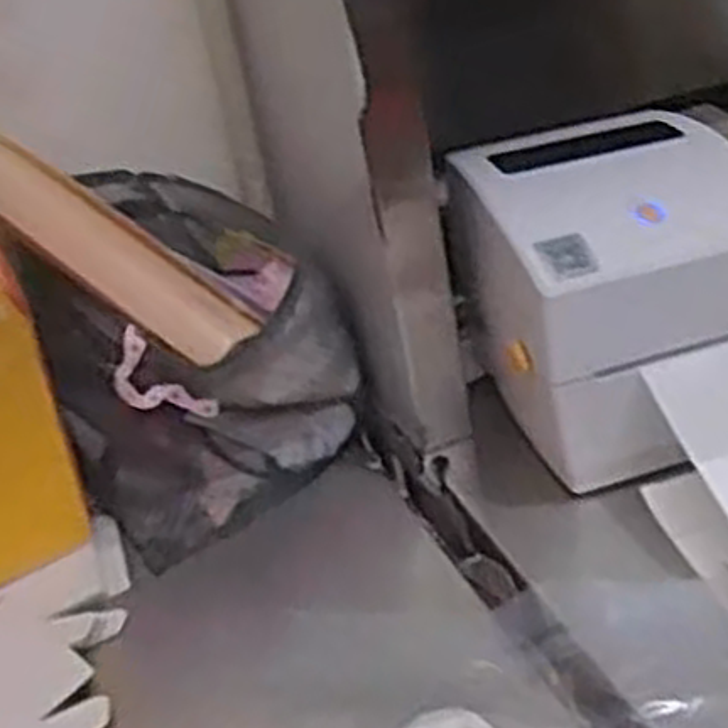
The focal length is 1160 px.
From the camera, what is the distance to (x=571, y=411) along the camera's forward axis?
2.186 feet

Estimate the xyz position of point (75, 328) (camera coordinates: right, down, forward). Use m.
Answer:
(-0.182, -0.027, 0.798)

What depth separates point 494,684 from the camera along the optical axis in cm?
61.8

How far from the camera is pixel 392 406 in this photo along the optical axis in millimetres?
818

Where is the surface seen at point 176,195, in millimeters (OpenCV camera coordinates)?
(-140, -132, 915)

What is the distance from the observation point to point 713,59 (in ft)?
4.136

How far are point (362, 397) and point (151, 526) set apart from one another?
0.527 feet

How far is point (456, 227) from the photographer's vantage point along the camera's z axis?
2.662ft

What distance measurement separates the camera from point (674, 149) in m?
0.722

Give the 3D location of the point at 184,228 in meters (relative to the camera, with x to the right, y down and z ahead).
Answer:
(-0.136, -0.108, 0.935)

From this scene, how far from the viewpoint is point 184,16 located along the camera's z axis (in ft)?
3.079

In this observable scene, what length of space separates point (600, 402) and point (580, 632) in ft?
0.423

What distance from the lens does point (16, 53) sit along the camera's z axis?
95.2cm

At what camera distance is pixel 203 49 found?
950 millimetres
